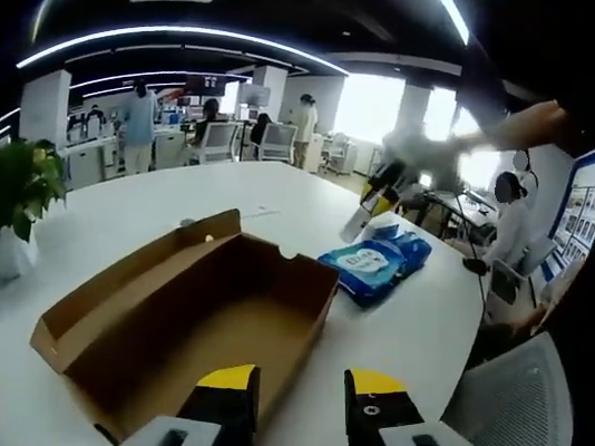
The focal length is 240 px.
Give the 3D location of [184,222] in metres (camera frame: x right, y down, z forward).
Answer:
(-0.267, -0.009, 0.512)

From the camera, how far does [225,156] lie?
2.573 metres

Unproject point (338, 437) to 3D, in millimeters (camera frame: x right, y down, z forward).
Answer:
(41, 215, 161)

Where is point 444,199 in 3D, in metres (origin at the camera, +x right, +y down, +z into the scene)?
(0.620, -0.125, 0.861)

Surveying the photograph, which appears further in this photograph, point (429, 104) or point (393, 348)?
point (429, 104)

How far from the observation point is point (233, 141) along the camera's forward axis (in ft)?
8.366

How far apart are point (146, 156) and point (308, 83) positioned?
4.285 metres

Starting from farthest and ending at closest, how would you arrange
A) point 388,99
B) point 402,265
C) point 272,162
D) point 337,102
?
point 337,102 → point 388,99 → point 272,162 → point 402,265

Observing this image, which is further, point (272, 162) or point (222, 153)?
point (222, 153)

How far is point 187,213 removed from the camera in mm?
557

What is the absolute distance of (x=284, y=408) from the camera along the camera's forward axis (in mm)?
189

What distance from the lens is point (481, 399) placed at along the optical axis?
0.168 m

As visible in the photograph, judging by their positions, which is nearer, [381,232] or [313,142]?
[381,232]

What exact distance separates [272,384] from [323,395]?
6.0 centimetres

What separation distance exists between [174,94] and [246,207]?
5.816m

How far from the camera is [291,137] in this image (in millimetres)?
2893

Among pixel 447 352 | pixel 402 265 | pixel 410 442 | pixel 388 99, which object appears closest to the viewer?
pixel 410 442

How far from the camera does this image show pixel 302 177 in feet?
3.379

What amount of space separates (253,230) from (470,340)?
0.513 m

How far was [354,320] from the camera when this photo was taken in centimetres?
32.5

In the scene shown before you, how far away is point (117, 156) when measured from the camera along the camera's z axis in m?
2.120

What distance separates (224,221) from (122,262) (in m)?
0.180

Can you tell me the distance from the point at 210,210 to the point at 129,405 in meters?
0.501
